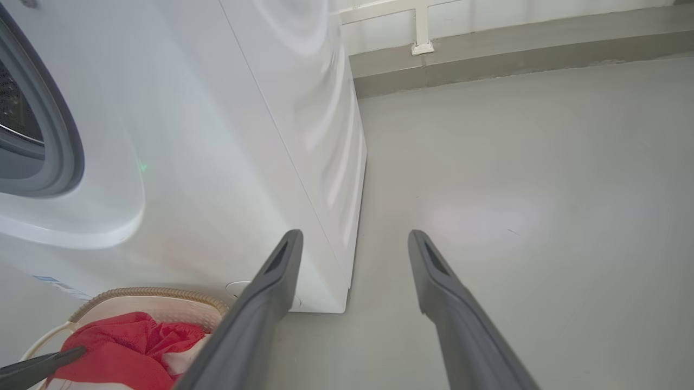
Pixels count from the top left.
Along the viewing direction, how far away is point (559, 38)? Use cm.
Around 82.6 centimetres
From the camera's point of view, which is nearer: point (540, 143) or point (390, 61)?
Point (540, 143)
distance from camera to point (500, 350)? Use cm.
Around 6.1 centimetres
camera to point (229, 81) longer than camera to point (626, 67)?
No
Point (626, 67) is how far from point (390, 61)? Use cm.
Around 74.2 centimetres
